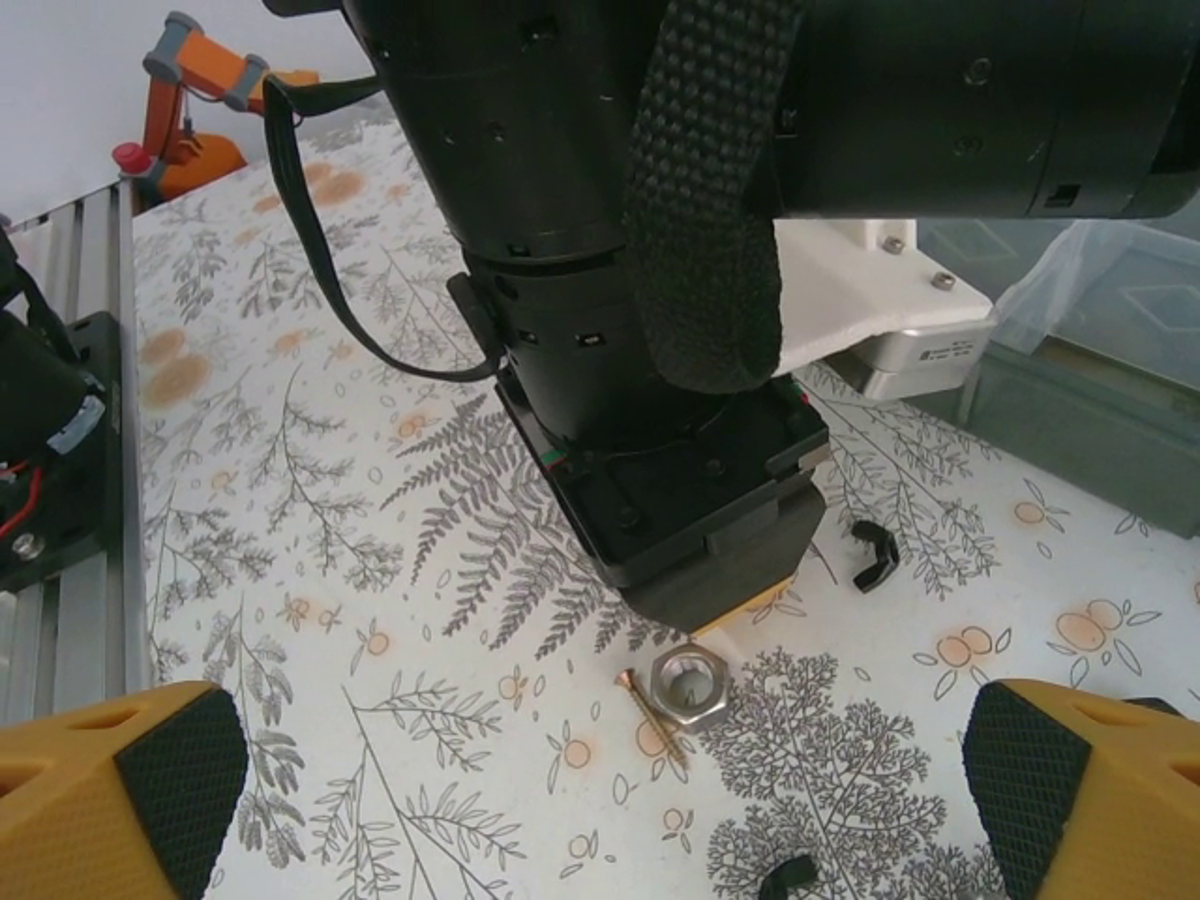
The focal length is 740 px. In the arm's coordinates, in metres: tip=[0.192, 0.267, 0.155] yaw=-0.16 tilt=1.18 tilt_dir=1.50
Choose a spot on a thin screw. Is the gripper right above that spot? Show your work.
Thin screw: at (651, 713)
Where the gripper would land: below the picture
Gap right in the picture ≈ -0.015 m
Gap up in the picture ≈ 0.054 m
Picture right, in the arm's axes = (cos(yaw), sin(yaw)) = (cos(-0.16), sin(-0.16)) = (0.987, -0.159)
Picture up, in the arm's axes = (-sin(yaw), cos(yaw)) = (0.159, 0.987)
Move = gap right × picture right + gap up × picture up = -0.015 × (0.987, -0.159) + 0.054 × (0.159, 0.987) = (-0.006, 0.056) m
Goal = tip + move = (0.192, 0.267) + (-0.006, 0.056) = (0.186, 0.323) m
Length of the move = √((-0.006)² + 0.056²) = 0.056 m
Lined up (within 0.02 m)? 0.056 ≥ 0.02, so no
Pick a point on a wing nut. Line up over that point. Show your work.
Wing nut: at (885, 554)
Where the gripper would land: below the picture
Gap right in the picture ≈ 0.067 m
Gap up in the picture ≈ 0.096 m
Picture right, in the arm's axes = (cos(yaw), sin(yaw)) = (cos(-0.16), sin(-0.16)) = (0.987, -0.159)
Picture up, in the arm's axes = (-sin(yaw), cos(yaw)) = (0.159, 0.987)
Move = gap right × picture right + gap up × picture up = 0.067 × (0.987, -0.159) + 0.096 × (0.159, 0.987) = (0.081, 0.084) m
Goal = tip + move = (0.192, 0.267) + (0.081, 0.084) = (0.273, 0.351) m
Length of the move = √(0.081² + 0.084²) = 0.117 m
Lined up to begin with (within 0.02 m)? 0.117 ≥ 0.02, so no
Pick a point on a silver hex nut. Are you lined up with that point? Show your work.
Silver hex nut: at (689, 685)
Where the gripper would land: below the picture
Gap right in the picture ≈ -0.003 m
Gap up in the picture ≈ 0.062 m
Picture right, in the arm's axes = (cos(yaw), sin(yaw)) = (cos(-0.16), sin(-0.16)) = (0.987, -0.159)
Picture up, in the arm's axes = (-sin(yaw), cos(yaw)) = (0.159, 0.987)
Move = gap right × picture right + gap up × picture up = -0.003 × (0.987, -0.159) + 0.062 × (0.159, 0.987) = (0.007, 0.062) m
Goal = tip + move = (0.192, 0.267) + (0.007, 0.062) = (0.199, 0.329) m
Length of the move = √(0.007² + 0.062²) = 0.062 m
Lined up (within 0.02 m)? 0.062 ≥ 0.02, so no
